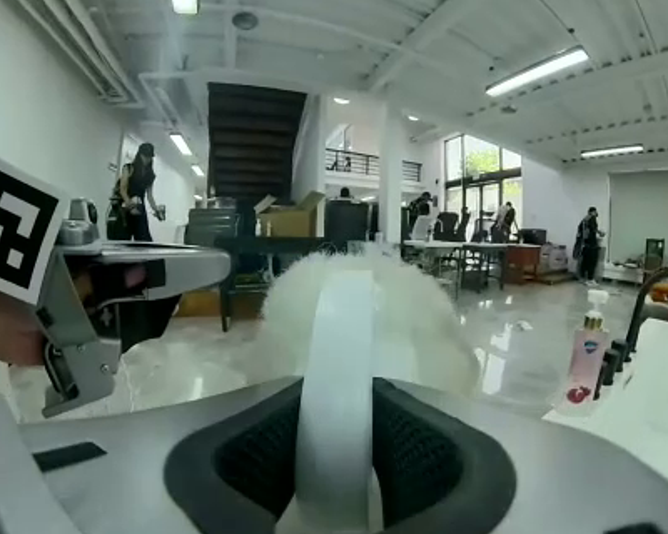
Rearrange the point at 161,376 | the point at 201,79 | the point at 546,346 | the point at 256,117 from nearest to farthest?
the point at 161,376 < the point at 546,346 < the point at 201,79 < the point at 256,117

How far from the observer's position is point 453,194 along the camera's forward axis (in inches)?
246.59

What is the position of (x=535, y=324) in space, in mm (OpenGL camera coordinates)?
(2129, -638, -2204)

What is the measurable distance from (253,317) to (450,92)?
3827 millimetres

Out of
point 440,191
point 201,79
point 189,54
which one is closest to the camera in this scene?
point 189,54

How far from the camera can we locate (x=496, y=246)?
11.556ft

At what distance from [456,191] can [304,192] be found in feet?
15.238

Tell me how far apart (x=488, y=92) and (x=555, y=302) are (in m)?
2.964

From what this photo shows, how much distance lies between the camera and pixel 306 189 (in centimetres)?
350.0

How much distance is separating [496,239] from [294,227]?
4030 mm

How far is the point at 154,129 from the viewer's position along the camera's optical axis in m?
3.508

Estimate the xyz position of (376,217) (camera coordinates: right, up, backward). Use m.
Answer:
(0.611, 0.710, -3.536)

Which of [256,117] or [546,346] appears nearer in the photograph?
[546,346]

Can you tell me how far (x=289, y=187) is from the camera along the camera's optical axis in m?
4.472

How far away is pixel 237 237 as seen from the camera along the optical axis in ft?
6.911

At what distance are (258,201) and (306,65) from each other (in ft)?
8.554

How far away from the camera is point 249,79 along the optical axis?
7.950 feet

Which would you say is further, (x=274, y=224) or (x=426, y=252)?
(x=426, y=252)

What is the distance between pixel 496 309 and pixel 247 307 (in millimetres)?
2953

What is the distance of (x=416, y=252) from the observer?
3691 millimetres

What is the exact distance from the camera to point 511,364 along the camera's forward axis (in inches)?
60.10

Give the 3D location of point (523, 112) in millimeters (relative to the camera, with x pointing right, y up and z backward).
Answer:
(2840, 2318, -2827)

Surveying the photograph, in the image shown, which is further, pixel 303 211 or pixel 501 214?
pixel 501 214
